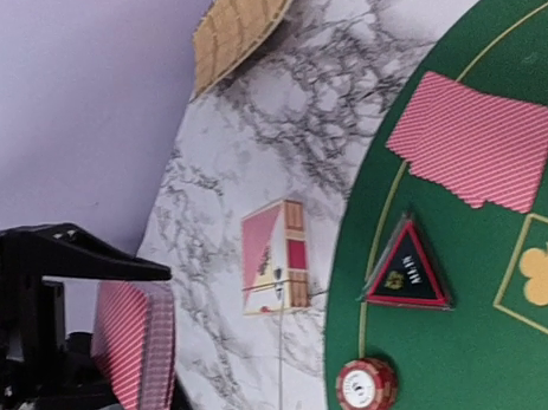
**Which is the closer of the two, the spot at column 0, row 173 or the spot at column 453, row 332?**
The spot at column 453, row 332.

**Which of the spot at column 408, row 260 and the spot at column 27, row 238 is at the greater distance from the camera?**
The spot at column 408, row 260.

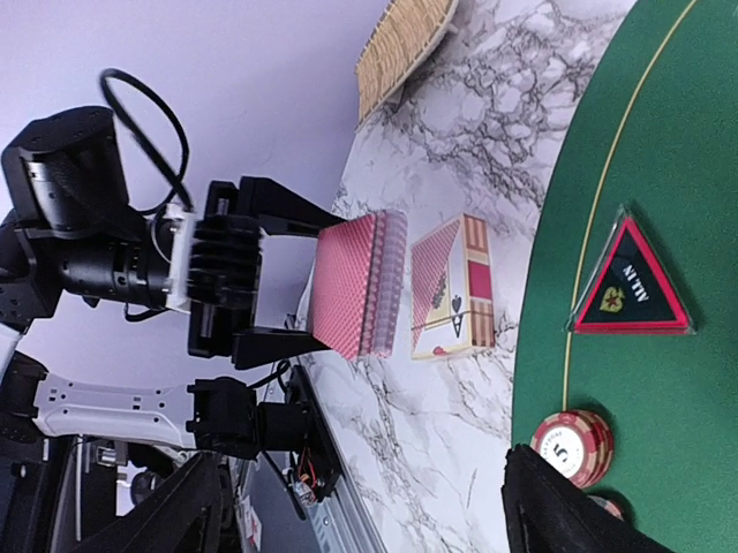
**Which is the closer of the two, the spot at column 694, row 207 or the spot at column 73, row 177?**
The spot at column 694, row 207.

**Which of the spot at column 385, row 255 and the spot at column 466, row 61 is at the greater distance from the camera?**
The spot at column 466, row 61.

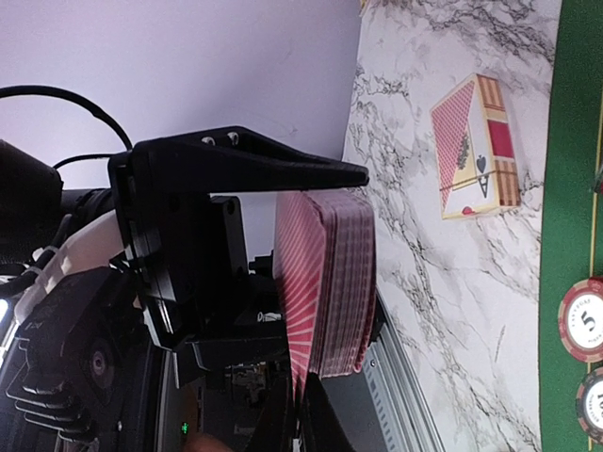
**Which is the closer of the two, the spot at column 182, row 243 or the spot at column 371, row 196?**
The spot at column 182, row 243.

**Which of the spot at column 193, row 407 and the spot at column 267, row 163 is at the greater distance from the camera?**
The spot at column 193, row 407.

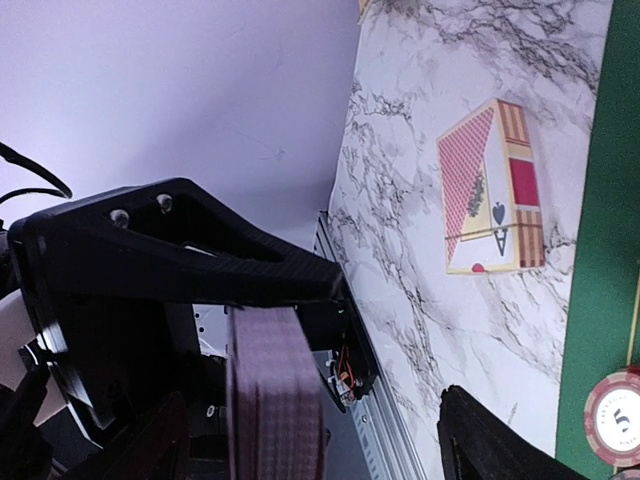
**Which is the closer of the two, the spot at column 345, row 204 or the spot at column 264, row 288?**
The spot at column 264, row 288.

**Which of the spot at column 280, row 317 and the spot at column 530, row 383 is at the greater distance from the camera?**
The spot at column 530, row 383.

